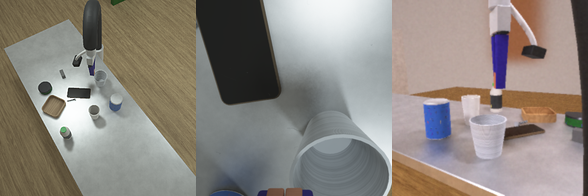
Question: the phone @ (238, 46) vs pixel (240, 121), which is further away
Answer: pixel (240, 121)

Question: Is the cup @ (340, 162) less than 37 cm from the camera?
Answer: Yep

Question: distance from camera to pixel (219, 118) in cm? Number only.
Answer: 25.2

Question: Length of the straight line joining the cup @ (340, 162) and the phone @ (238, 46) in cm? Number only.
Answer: 17.8

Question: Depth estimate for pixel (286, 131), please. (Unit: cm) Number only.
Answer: 25.1

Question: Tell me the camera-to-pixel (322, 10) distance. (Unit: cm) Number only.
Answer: 20.5

